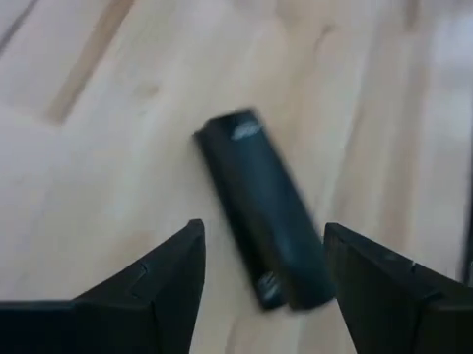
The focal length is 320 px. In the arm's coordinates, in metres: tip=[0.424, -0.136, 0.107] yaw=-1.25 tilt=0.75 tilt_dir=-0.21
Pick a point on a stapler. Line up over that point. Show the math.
Stapler: at (258, 212)
Going straight down, the gripper lands at: (191, 250)
Error right in the picture ≈ 0.018 m
Error up in the picture ≈ 0.015 m
Picture right, in the arm's axes = (cos(yaw), sin(yaw)) = (cos(-1.25), sin(-1.25)) = (0.315, -0.949)
Picture up, in the arm's axes = (-sin(yaw), cos(yaw)) = (0.949, 0.315)
Move = error right × picture right + error up × picture up = 0.018 × (0.315, -0.949) + 0.015 × (0.949, 0.315) = (0.020, -0.012) m
Goal = tip + move = (0.424, -0.136) + (0.020, -0.012) = (0.444, -0.148) m
Distance to move = √(0.020² + (-0.012)²) = 0.023 m
Lined up before moving (within 0.02 m)? 0.023 ≥ 0.02, so no
